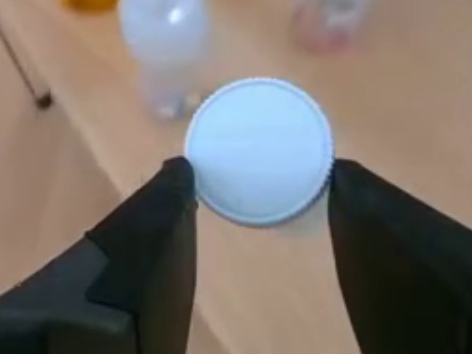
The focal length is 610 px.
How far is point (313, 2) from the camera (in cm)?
26.3
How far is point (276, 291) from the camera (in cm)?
22.1
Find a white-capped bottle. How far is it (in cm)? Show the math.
Pixel: (160, 6)
Edges: (131, 50), (206, 35)
Size in the image = sqrt((206 - 131)**2 + (50 - 35)**2) = 76 px
Actual size ~ 2.8 cm
Distance = focal length * actual size / size in the image = 610 * 2.8 / 76 = 22.5 cm
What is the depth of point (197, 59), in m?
0.238
